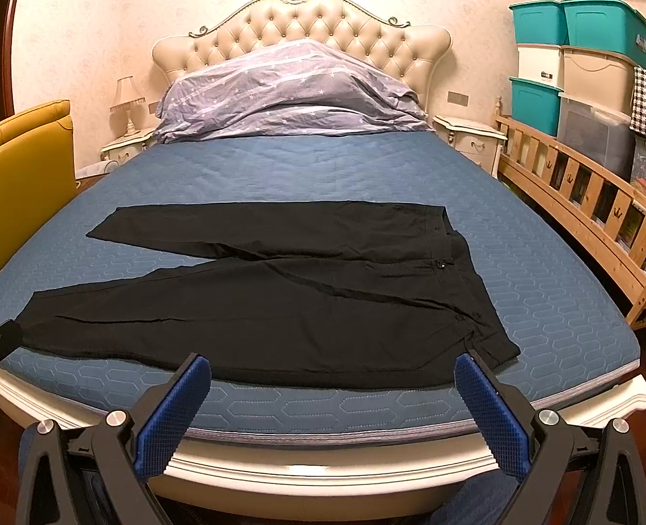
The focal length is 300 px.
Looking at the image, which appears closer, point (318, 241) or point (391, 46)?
point (318, 241)

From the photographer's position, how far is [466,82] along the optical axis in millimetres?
1718

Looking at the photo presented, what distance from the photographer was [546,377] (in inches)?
11.50

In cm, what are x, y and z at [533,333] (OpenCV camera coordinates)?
(31.7, 10.4, 35.3)

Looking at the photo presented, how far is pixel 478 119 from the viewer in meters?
1.875

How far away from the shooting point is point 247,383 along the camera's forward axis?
31.4 cm

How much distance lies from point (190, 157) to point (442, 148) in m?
1.114

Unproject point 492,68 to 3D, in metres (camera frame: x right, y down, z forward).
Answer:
(1.267, -1.502, 1.612)

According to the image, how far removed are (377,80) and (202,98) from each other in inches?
37.43

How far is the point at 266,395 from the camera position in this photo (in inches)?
11.94

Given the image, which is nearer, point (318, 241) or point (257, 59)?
point (318, 241)

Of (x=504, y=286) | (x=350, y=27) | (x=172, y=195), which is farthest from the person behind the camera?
(x=350, y=27)

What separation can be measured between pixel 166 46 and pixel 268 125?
1194 millimetres

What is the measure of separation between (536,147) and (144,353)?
2.105 m

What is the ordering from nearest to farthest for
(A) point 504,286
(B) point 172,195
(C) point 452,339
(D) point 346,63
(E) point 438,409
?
1. (E) point 438,409
2. (C) point 452,339
3. (A) point 504,286
4. (B) point 172,195
5. (D) point 346,63

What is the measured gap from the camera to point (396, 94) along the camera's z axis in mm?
1454

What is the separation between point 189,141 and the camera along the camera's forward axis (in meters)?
1.396

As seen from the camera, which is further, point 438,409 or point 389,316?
point 389,316

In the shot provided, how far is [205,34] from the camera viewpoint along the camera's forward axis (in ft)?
4.736

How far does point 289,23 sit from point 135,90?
123.4 cm

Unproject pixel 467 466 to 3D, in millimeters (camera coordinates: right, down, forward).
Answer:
(188, 268, 284)

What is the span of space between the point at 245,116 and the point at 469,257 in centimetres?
128.1

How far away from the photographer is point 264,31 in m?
1.450
